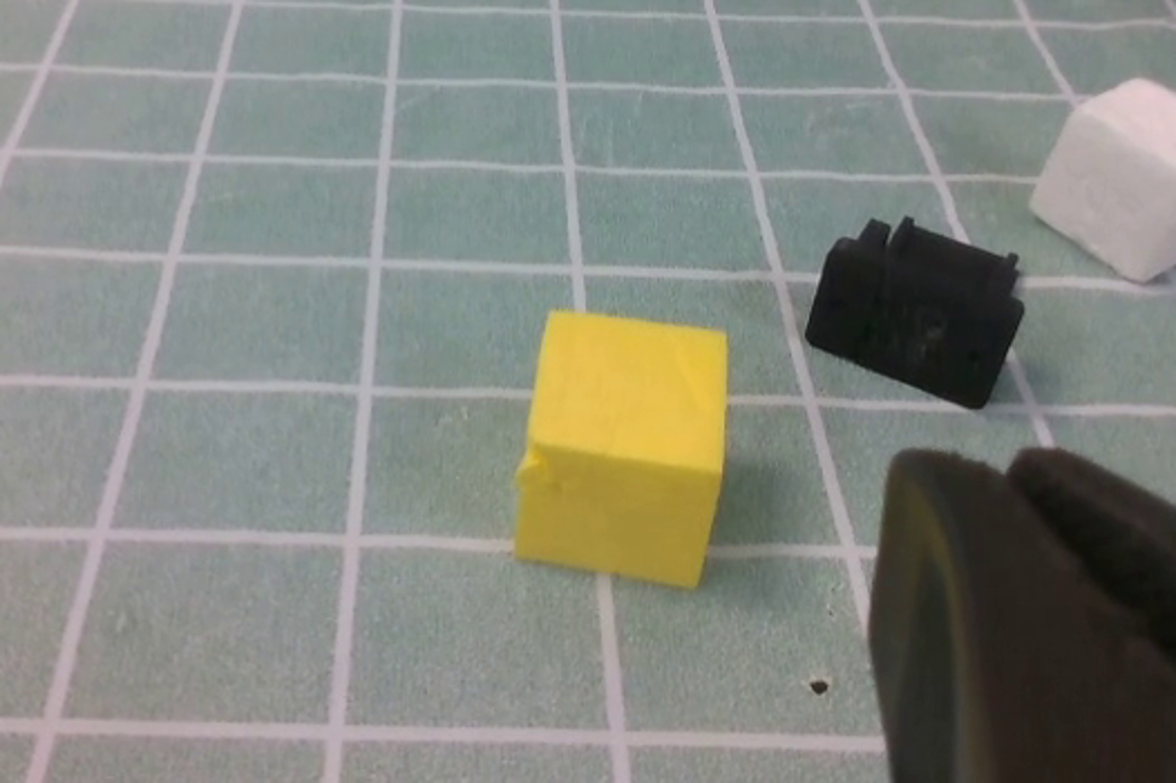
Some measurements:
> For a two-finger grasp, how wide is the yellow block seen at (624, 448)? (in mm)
Approximately 35 mm.
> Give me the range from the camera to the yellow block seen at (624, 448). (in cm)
Its depth is about 23.7 cm.
